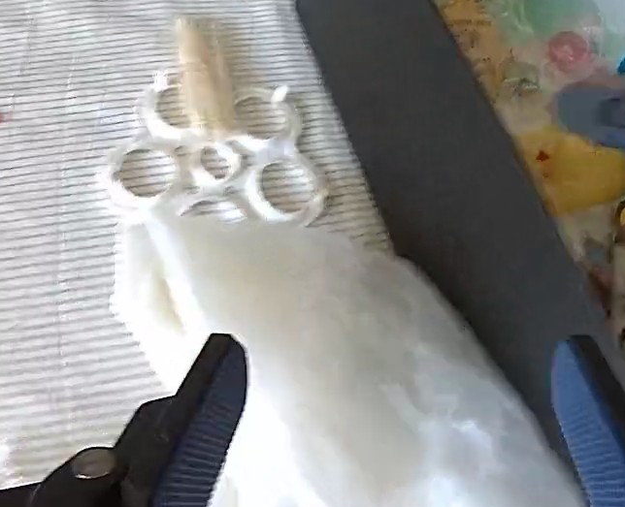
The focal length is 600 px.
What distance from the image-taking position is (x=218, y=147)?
1.010 feet

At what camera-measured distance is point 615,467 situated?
0.260ft

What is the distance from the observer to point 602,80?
333 millimetres

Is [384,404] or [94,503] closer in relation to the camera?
[94,503]

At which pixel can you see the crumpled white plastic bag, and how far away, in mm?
(343,419), 207 mm

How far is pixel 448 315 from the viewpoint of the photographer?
9.69 inches

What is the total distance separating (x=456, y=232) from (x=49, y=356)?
0.19 meters

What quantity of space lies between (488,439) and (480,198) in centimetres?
9.3

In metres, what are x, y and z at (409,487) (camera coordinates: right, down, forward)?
(0.032, 0.084, 0.201)

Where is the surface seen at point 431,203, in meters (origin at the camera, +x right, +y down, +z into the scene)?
(0.052, -0.022, 0.259)

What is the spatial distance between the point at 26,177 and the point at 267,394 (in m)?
0.17

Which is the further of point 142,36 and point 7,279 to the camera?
point 142,36

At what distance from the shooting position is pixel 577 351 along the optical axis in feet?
0.34

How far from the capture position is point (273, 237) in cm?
24.9

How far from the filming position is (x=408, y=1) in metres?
0.24

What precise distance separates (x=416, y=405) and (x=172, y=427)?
0.473ft

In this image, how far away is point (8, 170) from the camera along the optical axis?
10.82 inches
